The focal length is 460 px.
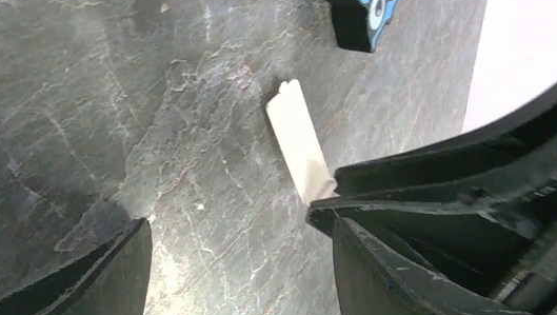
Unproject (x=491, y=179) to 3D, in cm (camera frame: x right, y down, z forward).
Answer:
(7.1, 0.8, 15.6)

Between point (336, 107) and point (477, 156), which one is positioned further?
point (336, 107)

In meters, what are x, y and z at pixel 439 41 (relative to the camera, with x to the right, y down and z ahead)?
(0.136, -0.098, 0.398)

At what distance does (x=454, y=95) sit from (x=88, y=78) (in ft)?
1.50

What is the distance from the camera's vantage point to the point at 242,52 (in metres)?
0.17

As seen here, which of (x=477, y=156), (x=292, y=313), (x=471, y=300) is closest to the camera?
(x=471, y=300)

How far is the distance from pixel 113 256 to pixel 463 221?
122 millimetres

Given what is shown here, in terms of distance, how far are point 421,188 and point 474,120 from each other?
0.48 m

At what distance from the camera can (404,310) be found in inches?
3.28

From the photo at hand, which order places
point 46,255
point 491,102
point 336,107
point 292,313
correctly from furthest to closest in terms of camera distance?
point 491,102
point 292,313
point 336,107
point 46,255

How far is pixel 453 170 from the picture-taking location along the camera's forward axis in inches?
7.61

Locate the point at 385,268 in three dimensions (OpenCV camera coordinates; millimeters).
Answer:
(23, 24, 100)

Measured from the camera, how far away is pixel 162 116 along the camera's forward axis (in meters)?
0.15

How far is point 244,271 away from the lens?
21.9 centimetres

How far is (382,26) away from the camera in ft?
0.76

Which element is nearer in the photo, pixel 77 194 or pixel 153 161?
pixel 77 194

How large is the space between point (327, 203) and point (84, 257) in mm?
122

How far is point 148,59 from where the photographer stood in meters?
0.14

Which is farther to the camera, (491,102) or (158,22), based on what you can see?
(491,102)

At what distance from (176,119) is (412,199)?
94 millimetres

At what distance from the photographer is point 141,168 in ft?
0.47

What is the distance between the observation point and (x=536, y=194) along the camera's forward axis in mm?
134

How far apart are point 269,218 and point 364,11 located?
0.352ft
